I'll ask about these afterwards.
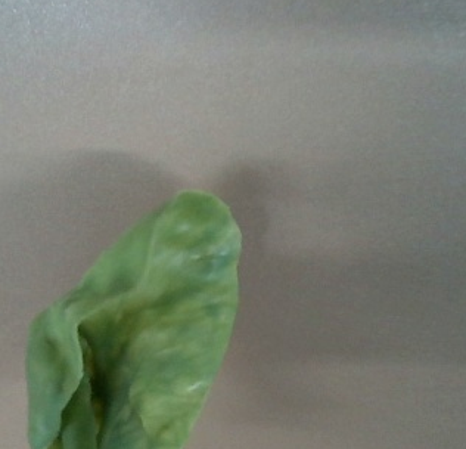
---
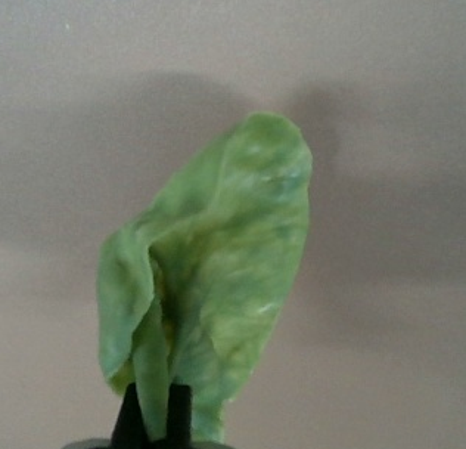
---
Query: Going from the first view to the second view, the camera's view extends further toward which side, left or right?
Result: Left.
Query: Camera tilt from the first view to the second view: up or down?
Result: Down.
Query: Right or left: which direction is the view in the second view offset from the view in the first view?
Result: Left.
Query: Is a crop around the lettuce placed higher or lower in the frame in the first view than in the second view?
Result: Lower.
